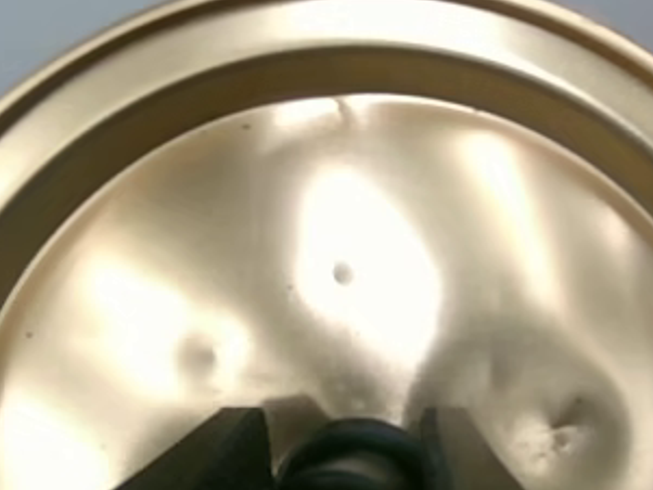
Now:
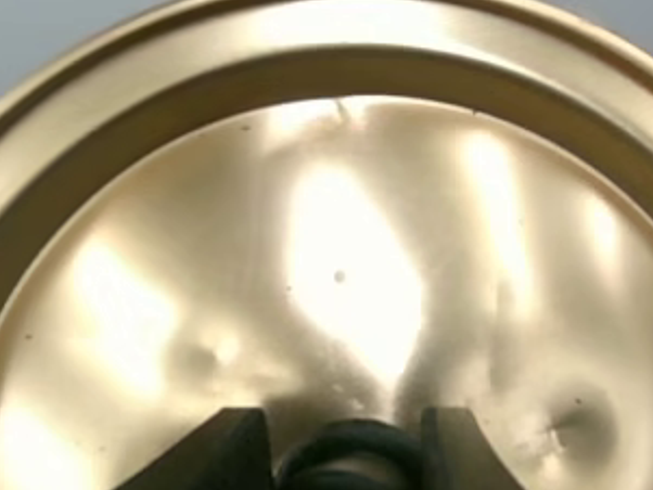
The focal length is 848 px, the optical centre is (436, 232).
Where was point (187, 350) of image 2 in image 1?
moved
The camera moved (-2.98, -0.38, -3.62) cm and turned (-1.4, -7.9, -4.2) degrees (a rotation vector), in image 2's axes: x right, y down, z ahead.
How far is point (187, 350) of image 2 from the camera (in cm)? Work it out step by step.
In image 1: it moved, so can't triangulate
Estimated depth ≈ 14.5 cm
